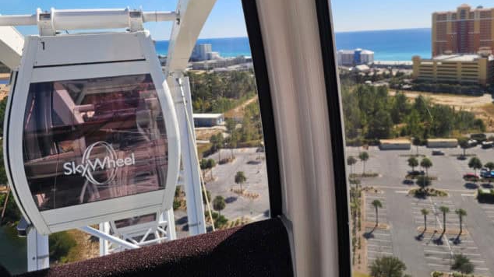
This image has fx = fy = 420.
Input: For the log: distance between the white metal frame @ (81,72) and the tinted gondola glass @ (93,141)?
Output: About 70 cm.
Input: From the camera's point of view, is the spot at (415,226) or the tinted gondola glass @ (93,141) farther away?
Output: The tinted gondola glass @ (93,141).
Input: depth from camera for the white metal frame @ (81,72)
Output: About 423 cm.
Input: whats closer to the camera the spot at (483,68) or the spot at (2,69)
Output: The spot at (483,68).
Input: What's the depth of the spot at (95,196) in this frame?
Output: About 420 cm.
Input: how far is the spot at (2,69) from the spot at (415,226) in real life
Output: About 399 cm.
